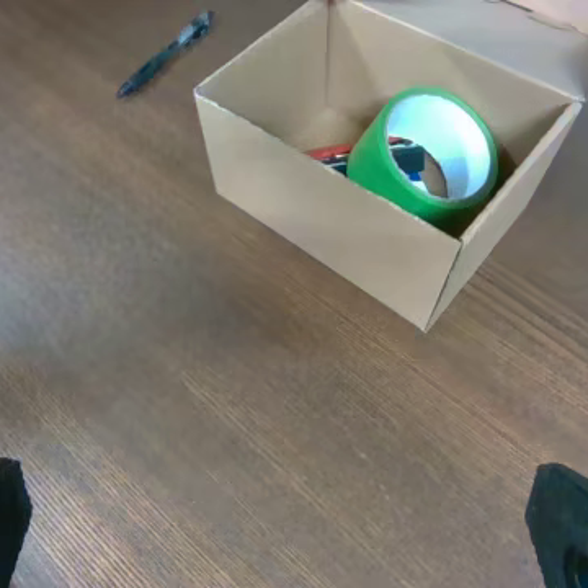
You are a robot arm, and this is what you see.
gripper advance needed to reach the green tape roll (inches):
12.3
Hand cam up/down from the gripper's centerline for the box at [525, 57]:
up
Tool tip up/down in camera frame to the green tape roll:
up
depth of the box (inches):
13.3
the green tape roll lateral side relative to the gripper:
right
